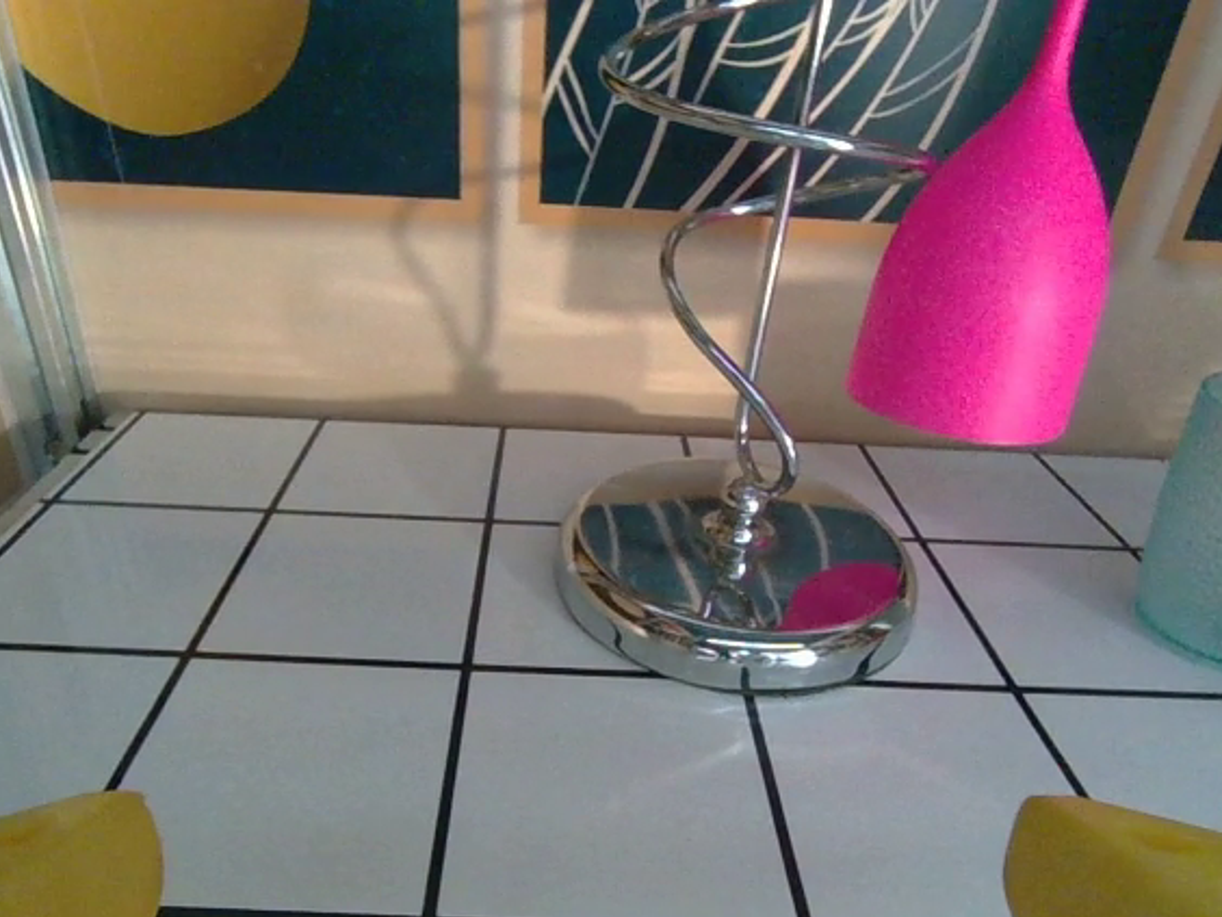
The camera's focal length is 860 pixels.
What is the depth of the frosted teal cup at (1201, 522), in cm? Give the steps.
Real size ≈ 10.3 cm
Edge pixels: (1201, 384), (1201, 655)
Size in the image = 655 - 384 = 271 px
Depth = focal length * real size / size in the image = 860 * 10.3 / 271 = 32.7 cm
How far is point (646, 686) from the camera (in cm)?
30.5
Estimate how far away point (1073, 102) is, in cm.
42.7
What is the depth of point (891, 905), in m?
0.23
